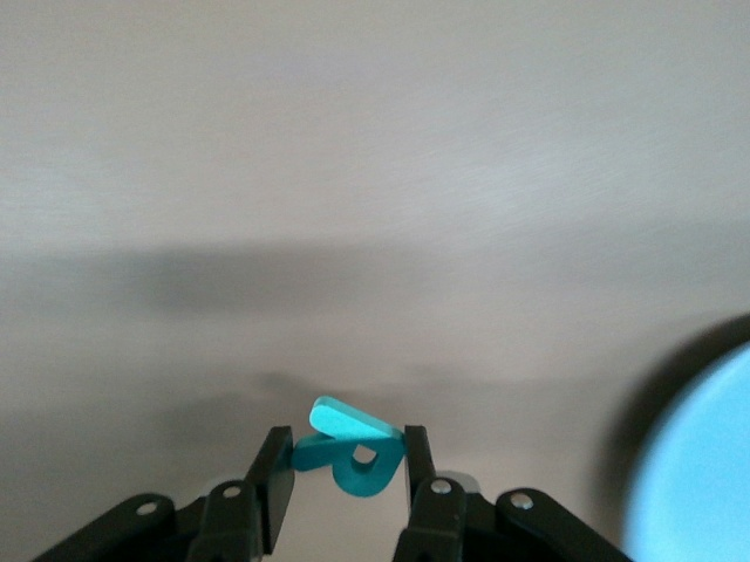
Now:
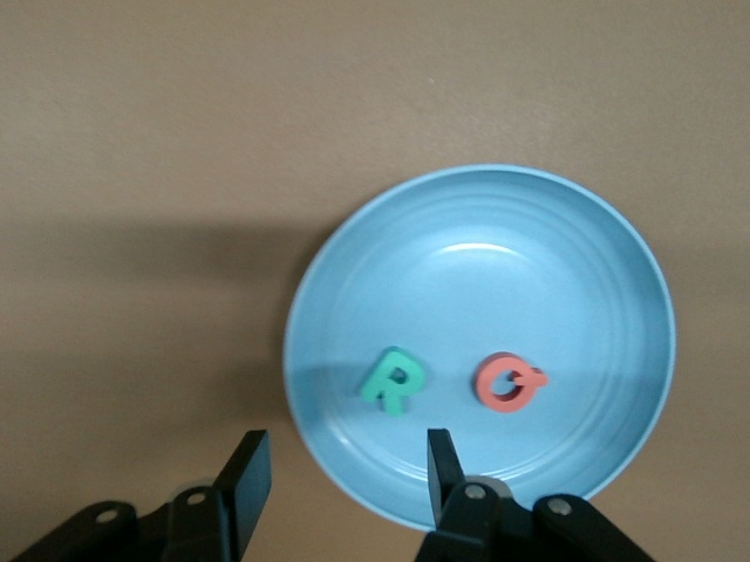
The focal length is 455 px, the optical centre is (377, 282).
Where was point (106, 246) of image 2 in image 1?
[407, 425]
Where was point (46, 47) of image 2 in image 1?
[347, 223]
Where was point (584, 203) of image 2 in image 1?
out of view
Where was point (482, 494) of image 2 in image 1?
on the gripper
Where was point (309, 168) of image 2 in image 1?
[628, 319]
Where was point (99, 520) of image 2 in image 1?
on the gripper
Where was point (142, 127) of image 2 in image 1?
[448, 294]
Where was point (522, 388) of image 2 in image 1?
out of view
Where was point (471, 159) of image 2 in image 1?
out of view
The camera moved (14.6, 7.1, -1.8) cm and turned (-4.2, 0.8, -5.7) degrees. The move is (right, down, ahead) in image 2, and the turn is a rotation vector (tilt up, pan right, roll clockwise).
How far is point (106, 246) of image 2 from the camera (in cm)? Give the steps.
Match in image 1: (407, 425)
Lens distortion: small
Without the rotation = (407, 425) rotated by (4.2, -0.8, 5.7) degrees = (388, 391)
Parallax in x = 388 - 106 = 282 px
Pixels from centre = 388 - 377 = 11 px
Depth = (focal length * move right - pixels from centre * move ahead) / parallax = (455 * 14.6 - 11 * (-1.8)) / 282 = (6643 - (-19.8)) / 282 = 6662.8 / 282 = 23.6 cm
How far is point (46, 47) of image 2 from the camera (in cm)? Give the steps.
Match in image 1: (347, 223)
Lens distortion: small
Without the rotation = (347, 223) rotated by (4.2, -0.8, 5.7) degrees = (348, 186)
Parallax in x = 348 - 46 = 302 px
Pixels from centre = 348 - 377 = -29 px
Depth = (focal length * move right - pixels from centre * move ahead) / parallax = (455 * 14.6 - (-29) * (-1.8)) / 302 = (6643 - 52.2) / 302 = 6590.8 / 302 = 21.8 cm
